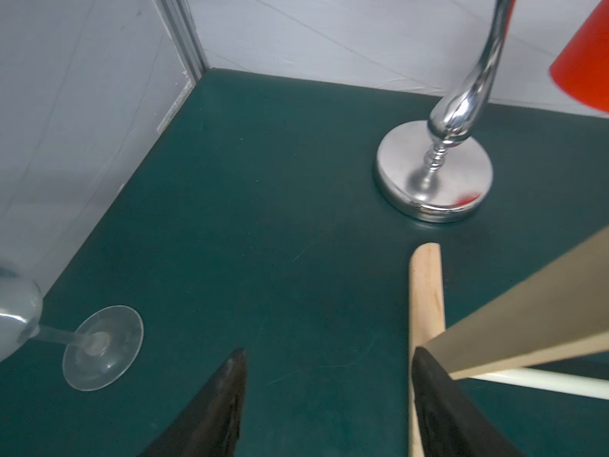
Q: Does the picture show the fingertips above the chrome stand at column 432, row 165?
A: no
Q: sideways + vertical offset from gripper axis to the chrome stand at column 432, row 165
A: right by 129mm, up by 1mm
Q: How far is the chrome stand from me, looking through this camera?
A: around 319mm
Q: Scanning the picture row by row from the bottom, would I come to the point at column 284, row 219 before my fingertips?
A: no
